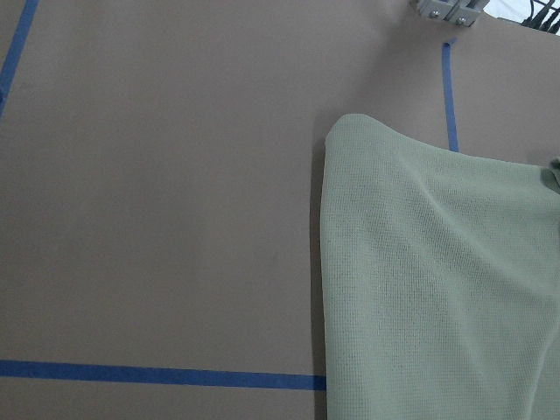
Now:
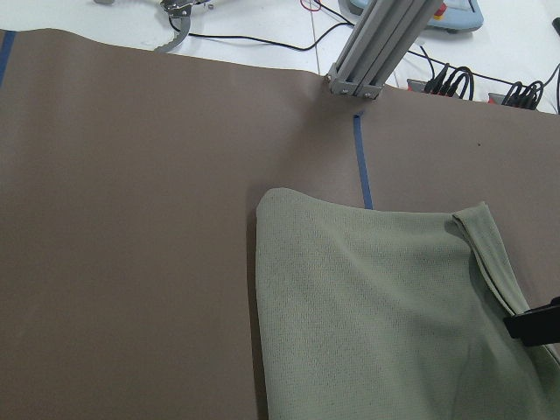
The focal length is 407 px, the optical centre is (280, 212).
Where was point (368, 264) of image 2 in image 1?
[451, 214]
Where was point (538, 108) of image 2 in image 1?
out of view
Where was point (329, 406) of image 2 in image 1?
[397, 368]
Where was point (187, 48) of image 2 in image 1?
out of view
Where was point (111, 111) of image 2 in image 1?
[168, 10]
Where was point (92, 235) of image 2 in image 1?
[140, 147]
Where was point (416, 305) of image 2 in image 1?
[503, 267]
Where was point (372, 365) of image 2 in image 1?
[448, 328]
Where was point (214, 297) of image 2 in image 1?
[273, 230]
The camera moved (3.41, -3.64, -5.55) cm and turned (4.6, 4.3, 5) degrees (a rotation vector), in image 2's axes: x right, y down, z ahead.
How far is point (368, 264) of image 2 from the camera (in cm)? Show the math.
Same point in image 1: (451, 214)
Lens distortion: small
Without the rotation = (451, 214) rotated by (-4.6, -4.3, -5) degrees = (417, 233)
Disparity in x = 417 - 368 = 49 px
Pixels from centre = 417 - 280 = 137 px
Depth = (focal length * move right - pixels from centre * move ahead) / disparity = (407 * 3.41 - 137 * (-5.55)) / 49 = (1387.87 - (-760.35)) / 49 = 2148.22 / 49 = 43.8 cm
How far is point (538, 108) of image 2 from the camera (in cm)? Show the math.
Same point in image 1: out of view, so can't triangulate
Depth by eye: about 80.6 cm
